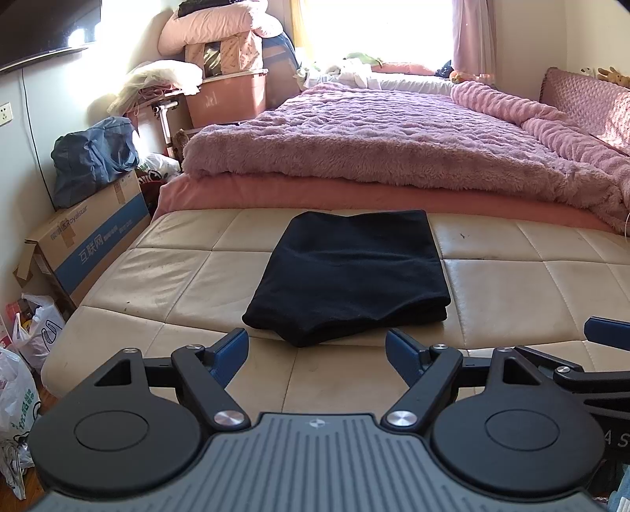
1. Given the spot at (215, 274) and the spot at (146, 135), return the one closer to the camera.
spot at (215, 274)
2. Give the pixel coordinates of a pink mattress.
(354, 192)
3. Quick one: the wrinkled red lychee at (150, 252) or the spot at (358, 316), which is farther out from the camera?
not in the image
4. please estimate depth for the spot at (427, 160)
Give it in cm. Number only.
58
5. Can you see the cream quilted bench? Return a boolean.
true
